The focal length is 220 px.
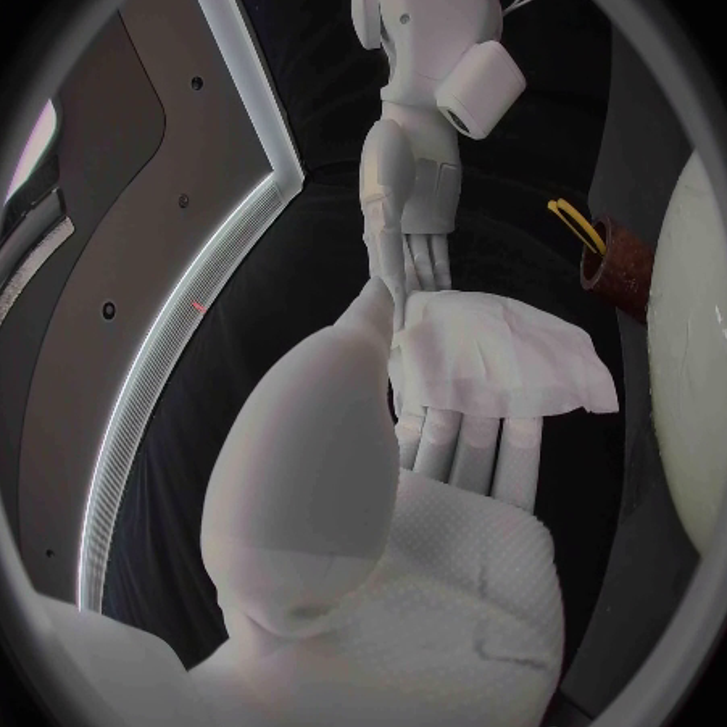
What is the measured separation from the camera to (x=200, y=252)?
3.167ft

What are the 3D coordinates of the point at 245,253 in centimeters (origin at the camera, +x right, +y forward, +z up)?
(-72.4, 117.5, 54.2)

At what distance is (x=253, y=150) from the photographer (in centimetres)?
98.9

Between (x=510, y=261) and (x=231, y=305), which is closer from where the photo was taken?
(x=510, y=261)

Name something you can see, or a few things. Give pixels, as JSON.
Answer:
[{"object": "folded white sheet face mask", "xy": [498, 357]}, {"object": "pale balloon", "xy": [692, 348]}]

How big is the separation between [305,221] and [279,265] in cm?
27.8

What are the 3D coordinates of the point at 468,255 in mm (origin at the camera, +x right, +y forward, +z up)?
(366, 681, 303)

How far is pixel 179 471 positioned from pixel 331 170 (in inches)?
62.79

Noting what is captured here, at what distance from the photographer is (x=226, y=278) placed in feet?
3.699

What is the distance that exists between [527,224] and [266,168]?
56.20 inches

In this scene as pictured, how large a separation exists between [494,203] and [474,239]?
0.212 metres

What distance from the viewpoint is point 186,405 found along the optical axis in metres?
0.838

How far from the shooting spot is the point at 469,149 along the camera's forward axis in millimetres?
761

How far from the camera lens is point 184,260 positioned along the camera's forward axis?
2.975 ft

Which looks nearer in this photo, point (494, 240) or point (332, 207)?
point (494, 240)

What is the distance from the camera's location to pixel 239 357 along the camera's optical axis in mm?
844

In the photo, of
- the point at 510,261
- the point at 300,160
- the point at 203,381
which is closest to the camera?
the point at 510,261

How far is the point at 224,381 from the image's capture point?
0.816m
